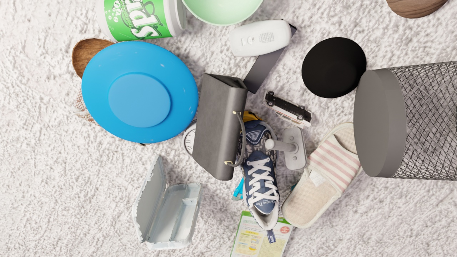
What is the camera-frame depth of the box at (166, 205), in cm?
69.5
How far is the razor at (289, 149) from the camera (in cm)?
65.3
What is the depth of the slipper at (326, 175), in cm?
70.0
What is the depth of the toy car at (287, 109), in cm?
67.5
